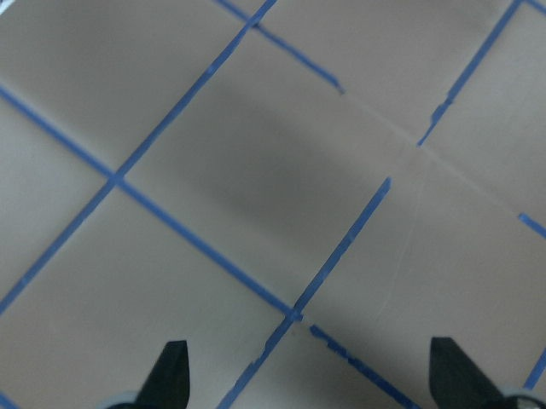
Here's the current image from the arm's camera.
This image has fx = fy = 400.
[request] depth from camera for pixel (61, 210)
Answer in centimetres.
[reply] ~42.3 cm
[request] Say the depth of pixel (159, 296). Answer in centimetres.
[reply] ~41.3 cm
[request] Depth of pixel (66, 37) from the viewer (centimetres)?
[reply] ~45.8 cm
